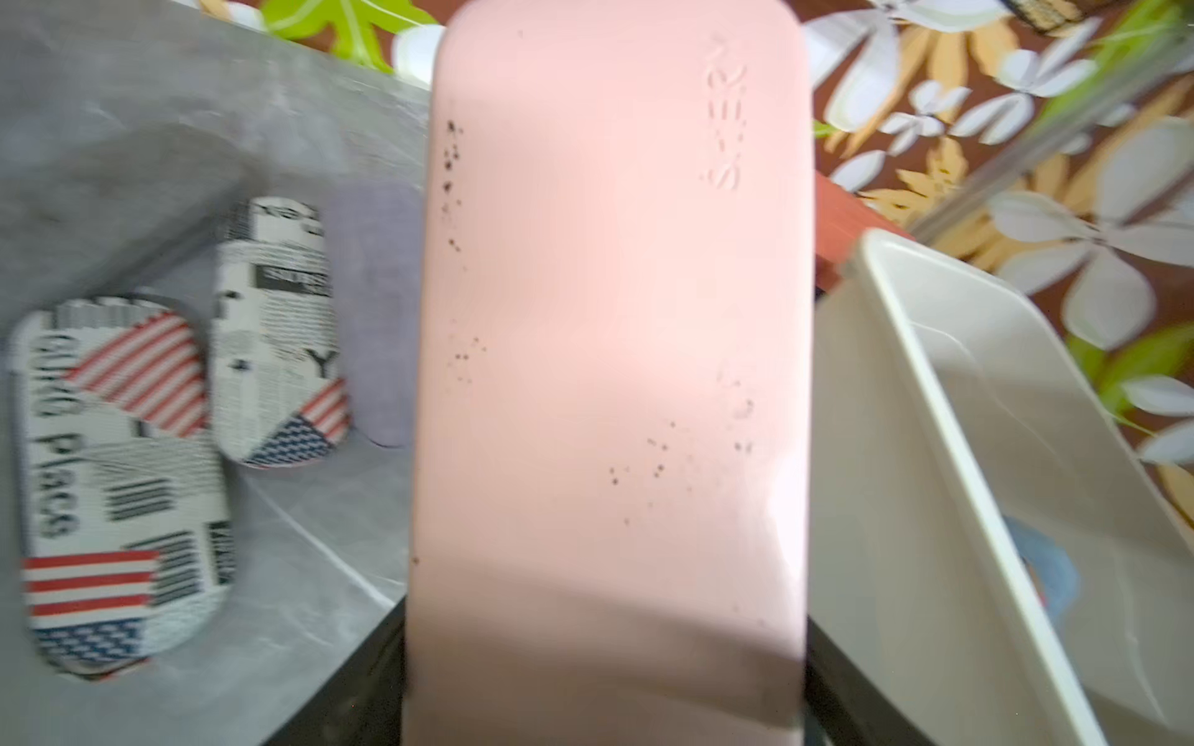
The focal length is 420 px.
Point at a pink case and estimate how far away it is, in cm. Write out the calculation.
Pixel: (611, 545)
Endpoints: (419, 368), (809, 377)
Size in the image = sqrt((809 - 419)^2 + (377 - 368)^2) = 390 px
Real size: about 6.3 cm
Depth = focal length * real size / size in the image = 420 * 6.3 / 390 = 6.8 cm
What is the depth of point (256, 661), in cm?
19.5
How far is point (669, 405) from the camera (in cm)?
6.6
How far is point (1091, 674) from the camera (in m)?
0.29
